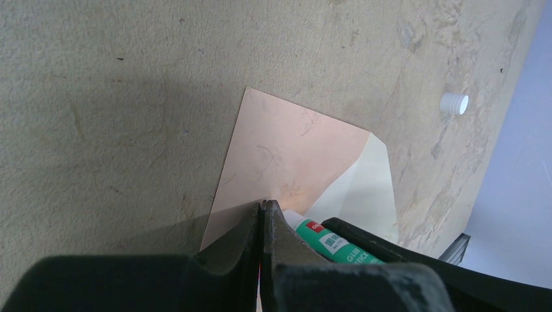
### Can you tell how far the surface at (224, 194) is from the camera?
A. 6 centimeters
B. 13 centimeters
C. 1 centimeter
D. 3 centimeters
B.

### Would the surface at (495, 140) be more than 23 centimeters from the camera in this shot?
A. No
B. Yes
B.

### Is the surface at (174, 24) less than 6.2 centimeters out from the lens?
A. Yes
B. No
B.

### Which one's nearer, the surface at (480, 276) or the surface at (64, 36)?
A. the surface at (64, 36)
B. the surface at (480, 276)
A.

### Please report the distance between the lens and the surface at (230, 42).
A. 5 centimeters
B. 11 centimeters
B.

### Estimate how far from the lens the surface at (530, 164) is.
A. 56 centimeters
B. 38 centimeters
A.

